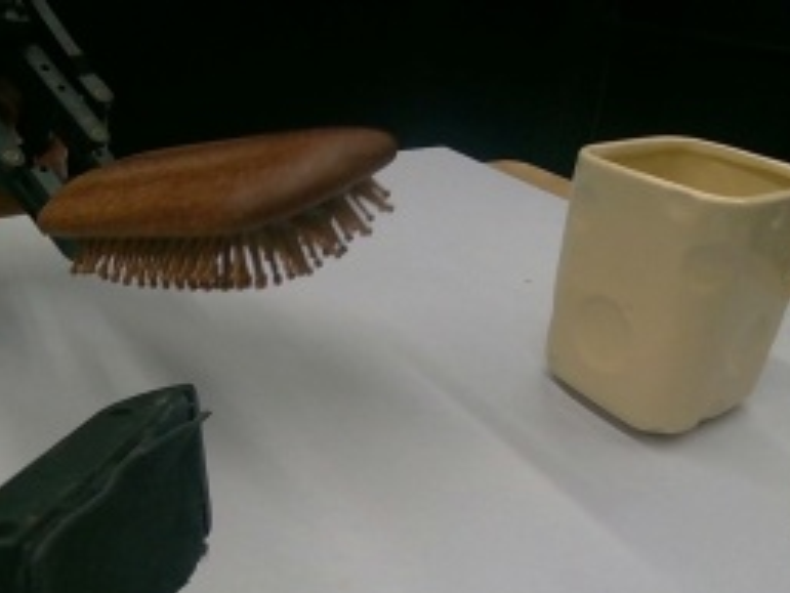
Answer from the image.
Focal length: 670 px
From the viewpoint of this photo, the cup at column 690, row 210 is 23.7cm away.
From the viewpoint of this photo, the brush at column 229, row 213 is 21.1cm away.
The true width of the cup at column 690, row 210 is 9.6cm.
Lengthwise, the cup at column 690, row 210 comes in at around 13.6cm.
